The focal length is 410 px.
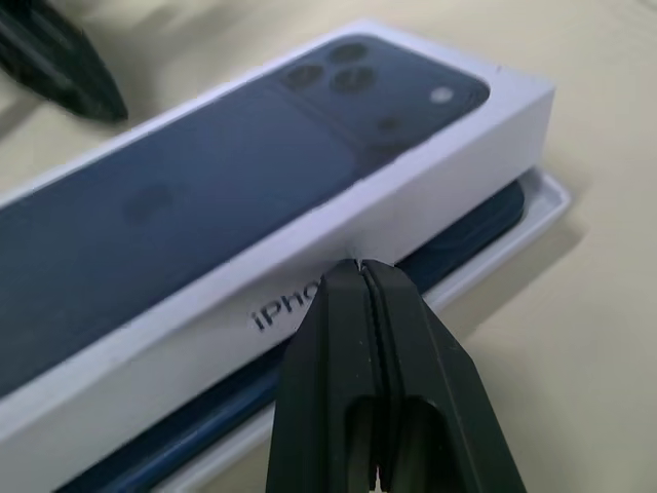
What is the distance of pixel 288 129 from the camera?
0.12 m

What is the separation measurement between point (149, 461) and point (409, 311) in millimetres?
69

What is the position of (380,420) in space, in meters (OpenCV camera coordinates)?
(0.008, 0.026, 0.060)

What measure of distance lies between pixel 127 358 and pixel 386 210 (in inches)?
2.53

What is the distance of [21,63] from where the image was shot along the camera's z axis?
160 mm

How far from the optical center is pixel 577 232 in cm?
13.3

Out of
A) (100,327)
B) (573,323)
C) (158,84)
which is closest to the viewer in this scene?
(100,327)

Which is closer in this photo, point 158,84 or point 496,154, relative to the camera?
point 496,154

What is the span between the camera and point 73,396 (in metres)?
0.08

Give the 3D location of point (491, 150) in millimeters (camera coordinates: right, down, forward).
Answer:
(44, -25, 106)

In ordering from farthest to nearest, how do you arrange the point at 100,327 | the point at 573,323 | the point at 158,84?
the point at 158,84 → the point at 573,323 → the point at 100,327

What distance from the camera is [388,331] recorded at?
0.218ft

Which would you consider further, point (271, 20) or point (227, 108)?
point (271, 20)

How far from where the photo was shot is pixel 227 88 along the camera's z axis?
143mm

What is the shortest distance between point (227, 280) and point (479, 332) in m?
0.08

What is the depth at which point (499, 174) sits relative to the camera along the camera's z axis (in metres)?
0.11

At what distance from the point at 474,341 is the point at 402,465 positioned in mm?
66

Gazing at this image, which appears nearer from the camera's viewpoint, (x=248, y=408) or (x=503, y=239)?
(x=248, y=408)

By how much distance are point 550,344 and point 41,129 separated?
230mm

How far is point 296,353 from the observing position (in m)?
0.07

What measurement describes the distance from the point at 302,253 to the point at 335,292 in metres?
0.02

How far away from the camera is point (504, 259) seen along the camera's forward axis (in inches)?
5.02

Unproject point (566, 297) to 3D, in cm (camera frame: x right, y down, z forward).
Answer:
(7.5, 1.6, 12.4)
